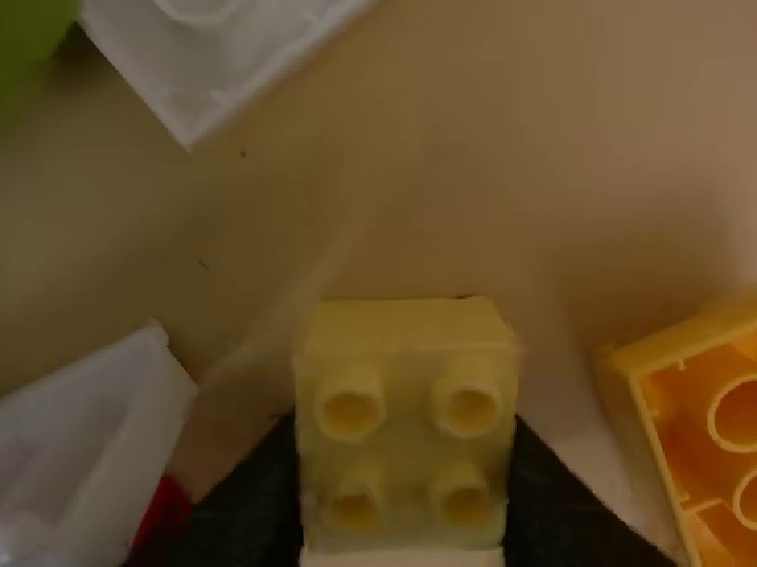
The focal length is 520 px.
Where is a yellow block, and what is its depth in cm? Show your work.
Location: (406, 416)
Edges: (296, 427), (514, 422)
Size in pixels = sqrt((514 - 296)^2 + (427 - 422)^2) = 218 px
Actual size ≈ 3.2 cm
Depth = focal length * actual size / size in pixels = 520 * 3.2 / 218 = 7.6 cm
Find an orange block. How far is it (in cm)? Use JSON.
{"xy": [752, 422], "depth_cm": 7.7}
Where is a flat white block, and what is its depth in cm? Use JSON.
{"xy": [256, 12], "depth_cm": 6.7}
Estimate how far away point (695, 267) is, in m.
0.090
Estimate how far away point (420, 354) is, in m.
0.073
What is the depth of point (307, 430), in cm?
7.5
